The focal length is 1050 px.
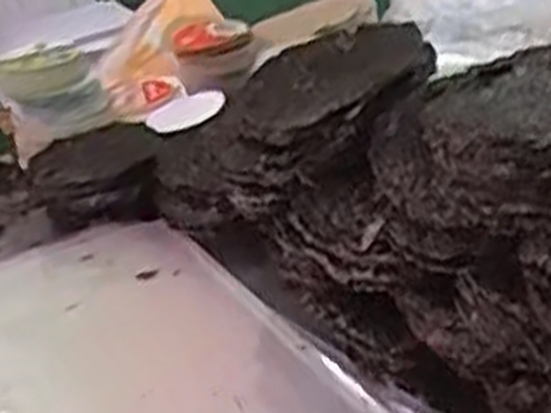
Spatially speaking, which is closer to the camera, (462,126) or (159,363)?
(462,126)

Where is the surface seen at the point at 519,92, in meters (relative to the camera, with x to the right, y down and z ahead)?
(0.192, -0.090, 0.826)

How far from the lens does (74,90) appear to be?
5.267 ft

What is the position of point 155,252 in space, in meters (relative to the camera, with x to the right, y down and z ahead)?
(-0.157, 0.061, 1.400)

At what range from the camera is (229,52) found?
5.841ft

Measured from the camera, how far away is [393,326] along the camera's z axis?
41.85 inches

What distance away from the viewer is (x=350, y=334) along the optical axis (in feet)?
3.625

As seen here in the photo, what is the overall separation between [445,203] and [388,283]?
0.191m

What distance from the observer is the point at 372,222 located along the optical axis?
95.8 centimetres

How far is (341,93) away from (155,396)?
0.387 metres

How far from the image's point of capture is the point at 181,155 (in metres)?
1.429

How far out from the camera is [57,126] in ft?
5.380

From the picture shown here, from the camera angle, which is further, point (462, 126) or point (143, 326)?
point (143, 326)

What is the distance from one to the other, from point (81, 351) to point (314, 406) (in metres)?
0.304

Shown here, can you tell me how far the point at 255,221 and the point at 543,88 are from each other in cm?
56.2

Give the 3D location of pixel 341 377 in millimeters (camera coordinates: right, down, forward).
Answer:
(73, 189, 1152)

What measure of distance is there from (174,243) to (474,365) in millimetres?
543

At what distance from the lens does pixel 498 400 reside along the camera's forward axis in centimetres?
101.3

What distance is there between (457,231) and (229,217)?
53.4 centimetres

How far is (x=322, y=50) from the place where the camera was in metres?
1.116
